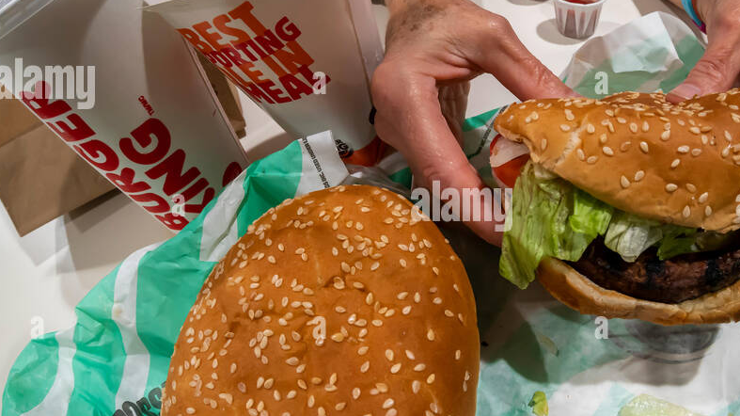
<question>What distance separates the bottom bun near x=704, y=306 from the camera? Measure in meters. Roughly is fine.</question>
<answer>Roughly 0.32 m from the viewpoint.</answer>
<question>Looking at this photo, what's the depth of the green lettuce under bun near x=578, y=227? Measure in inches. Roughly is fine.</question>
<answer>Roughly 12 in.</answer>
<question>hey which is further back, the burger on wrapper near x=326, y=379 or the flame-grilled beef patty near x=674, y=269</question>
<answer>Looks like the flame-grilled beef patty.</answer>
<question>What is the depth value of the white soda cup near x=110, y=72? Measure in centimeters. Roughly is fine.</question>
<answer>29 cm, roughly.</answer>
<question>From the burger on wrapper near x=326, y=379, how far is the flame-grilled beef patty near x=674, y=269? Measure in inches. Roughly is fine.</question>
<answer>Looks like 6 in.</answer>
